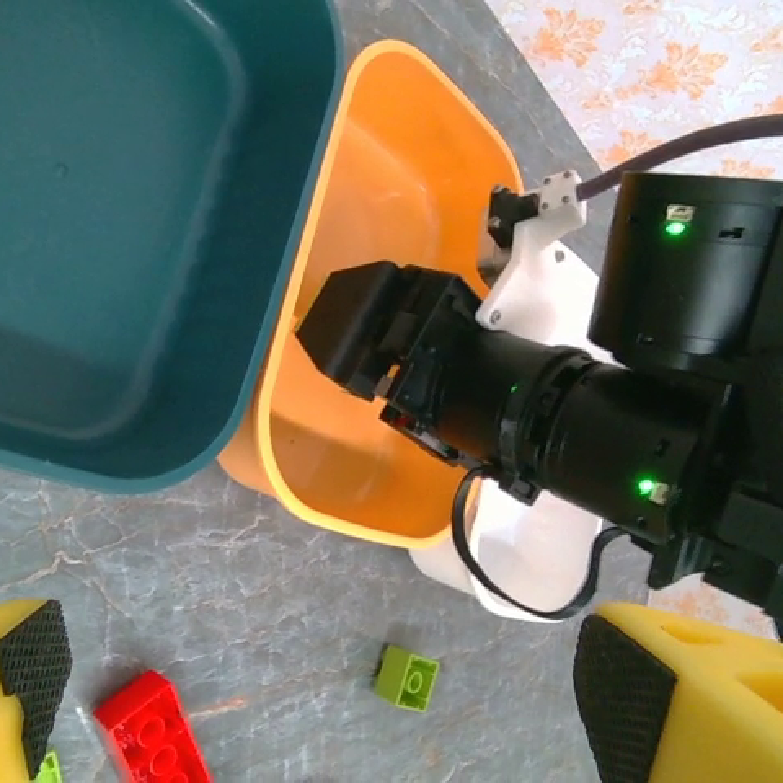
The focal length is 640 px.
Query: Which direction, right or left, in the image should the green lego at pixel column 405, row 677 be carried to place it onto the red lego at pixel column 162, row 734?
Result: Left.
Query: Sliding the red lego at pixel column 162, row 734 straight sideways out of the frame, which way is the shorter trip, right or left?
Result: Left.
